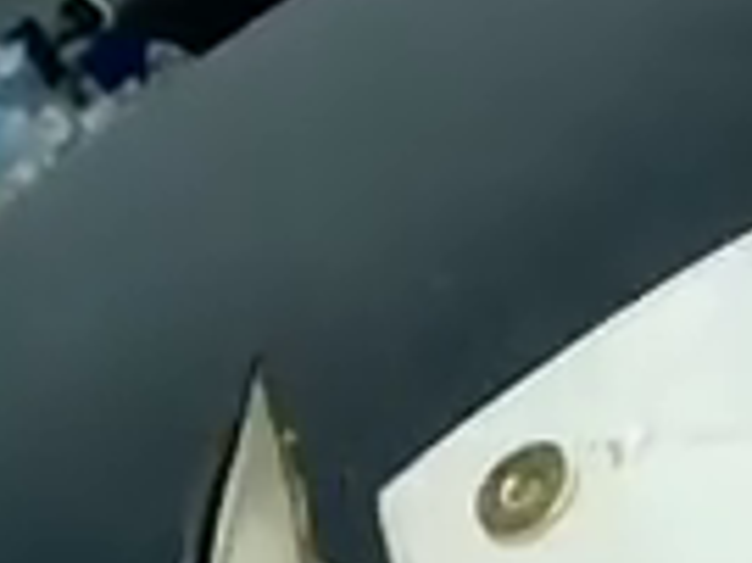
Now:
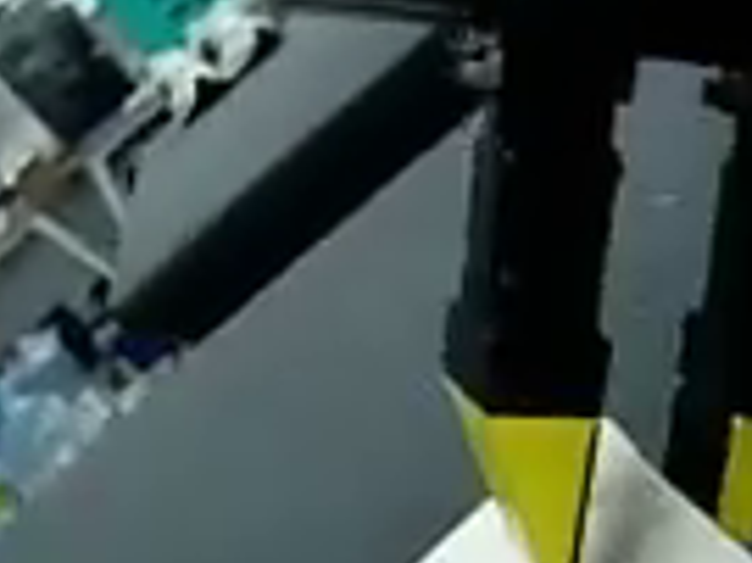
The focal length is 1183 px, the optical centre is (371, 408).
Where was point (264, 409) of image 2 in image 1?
[323, 102]
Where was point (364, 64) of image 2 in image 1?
out of view
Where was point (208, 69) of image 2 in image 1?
out of view
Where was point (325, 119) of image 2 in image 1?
out of view
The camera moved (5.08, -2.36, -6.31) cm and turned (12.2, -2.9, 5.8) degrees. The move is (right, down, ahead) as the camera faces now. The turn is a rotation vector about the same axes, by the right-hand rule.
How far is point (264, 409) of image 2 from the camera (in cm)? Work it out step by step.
In image 1: (323, 102)
Lens distortion: small
Corrected for the turn = (323, 102) rotated by (-12.2, 2.9, -5.8) degrees = (366, 363)
Shift in x = 366 − 264 = 102 px
Pixels from centre = 366 − 371 = -5 px
Depth = (focal length × move right − pixels from centre × move ahead) ÷ shift = (1183 × 5.08 − (-5) × (-6.31)) ÷ 102 = (6009.64 − 31.55) ÷ 102 = 5978.09 ÷ 102 = 58.6 cm
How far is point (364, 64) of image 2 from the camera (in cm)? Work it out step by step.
In image 1: out of view, so can't triangulate
Depth ≈ 121.4 cm
